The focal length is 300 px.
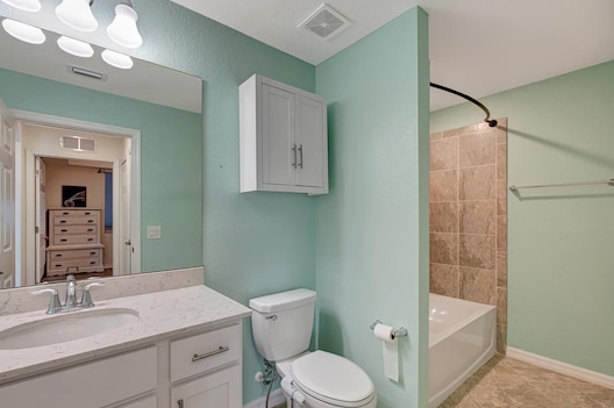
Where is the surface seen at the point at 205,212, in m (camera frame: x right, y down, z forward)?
(-0.59, 0.05, 1.71)

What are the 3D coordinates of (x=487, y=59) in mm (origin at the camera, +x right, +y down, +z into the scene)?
(1313, -1042, 2227)

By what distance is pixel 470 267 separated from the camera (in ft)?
9.42

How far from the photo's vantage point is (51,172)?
4.33ft

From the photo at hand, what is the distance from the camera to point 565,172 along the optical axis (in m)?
2.39

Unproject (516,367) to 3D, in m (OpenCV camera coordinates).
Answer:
(1.73, 1.36, 2.41)

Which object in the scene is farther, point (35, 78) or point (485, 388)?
point (485, 388)

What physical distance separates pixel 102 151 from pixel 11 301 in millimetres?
729

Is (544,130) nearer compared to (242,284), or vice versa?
(242,284)

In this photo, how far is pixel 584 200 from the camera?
7.56ft

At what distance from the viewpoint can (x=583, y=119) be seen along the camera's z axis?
92.0 inches

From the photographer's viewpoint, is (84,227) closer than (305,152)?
Yes

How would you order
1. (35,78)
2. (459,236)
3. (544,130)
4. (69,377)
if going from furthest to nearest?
(459,236), (544,130), (35,78), (69,377)

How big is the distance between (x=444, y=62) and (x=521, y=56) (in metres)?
0.51

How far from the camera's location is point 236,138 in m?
1.85

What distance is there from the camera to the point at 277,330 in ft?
5.72

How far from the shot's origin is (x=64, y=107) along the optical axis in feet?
4.38

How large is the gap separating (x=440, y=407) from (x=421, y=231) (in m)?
1.25

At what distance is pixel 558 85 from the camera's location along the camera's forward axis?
2.45m

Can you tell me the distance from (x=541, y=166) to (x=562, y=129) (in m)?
0.31

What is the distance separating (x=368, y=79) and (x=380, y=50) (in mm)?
171

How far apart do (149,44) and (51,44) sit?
1.35ft

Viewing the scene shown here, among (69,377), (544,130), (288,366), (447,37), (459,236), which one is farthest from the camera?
(459,236)
